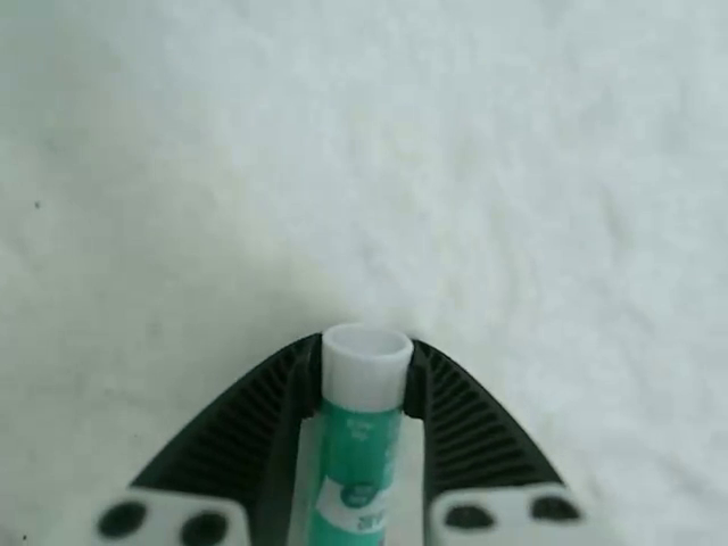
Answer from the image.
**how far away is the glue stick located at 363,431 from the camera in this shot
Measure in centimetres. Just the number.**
12.0

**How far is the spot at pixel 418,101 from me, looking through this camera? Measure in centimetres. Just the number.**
13.6

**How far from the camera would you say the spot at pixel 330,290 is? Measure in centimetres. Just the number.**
14.7

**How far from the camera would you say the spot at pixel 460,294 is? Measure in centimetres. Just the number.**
15.1

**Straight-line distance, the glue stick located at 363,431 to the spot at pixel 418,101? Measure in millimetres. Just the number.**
85

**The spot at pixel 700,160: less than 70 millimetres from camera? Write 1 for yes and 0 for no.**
0

